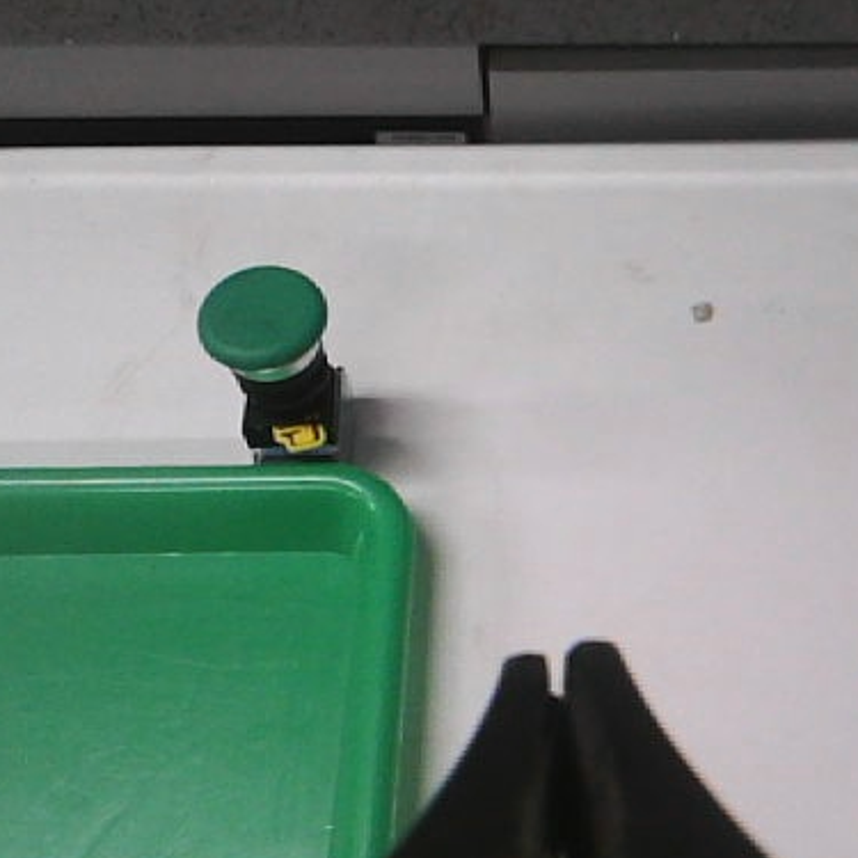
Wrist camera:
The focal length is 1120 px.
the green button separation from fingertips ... 24.5 cm
